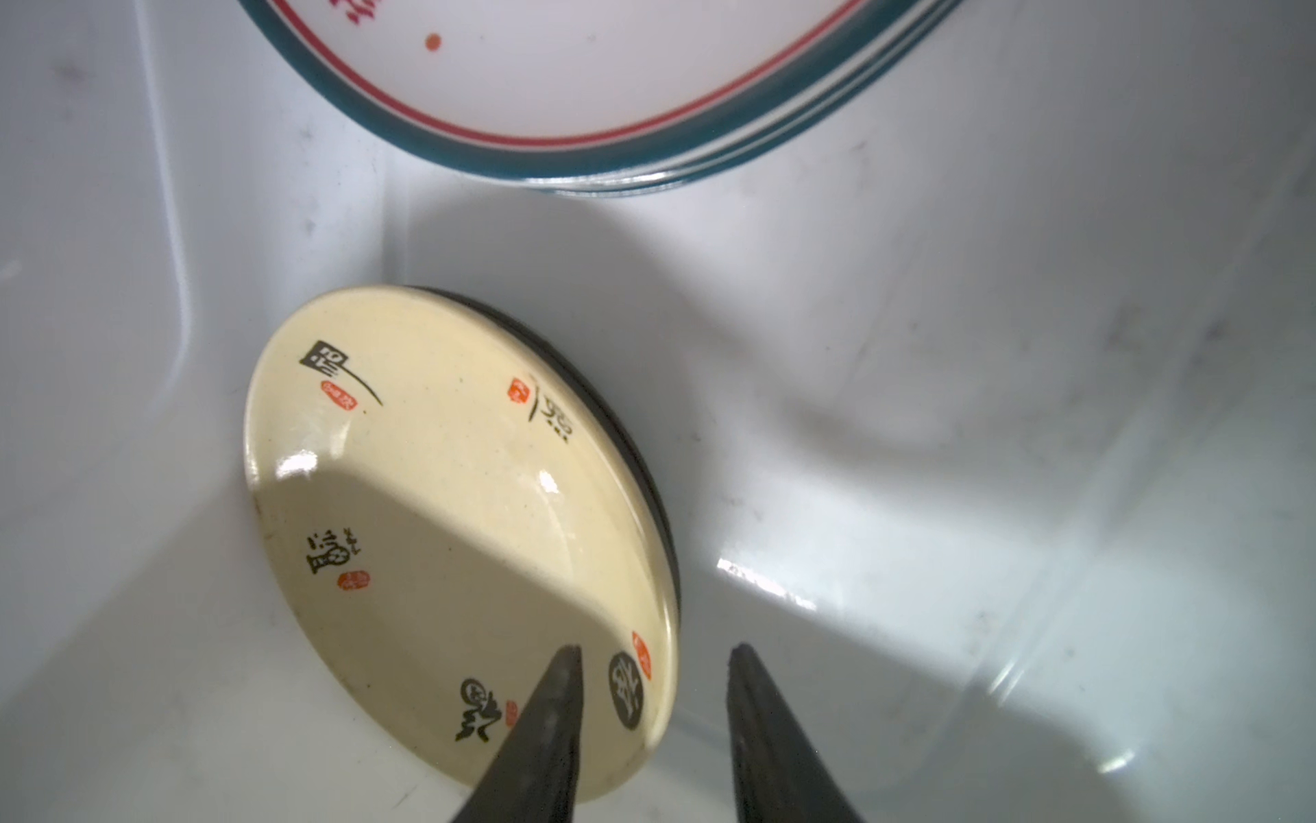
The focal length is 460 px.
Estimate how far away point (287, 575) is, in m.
0.161
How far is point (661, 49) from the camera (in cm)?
8.0
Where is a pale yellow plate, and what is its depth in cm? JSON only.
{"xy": [463, 527], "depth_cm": 14.9}
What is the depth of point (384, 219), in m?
0.140
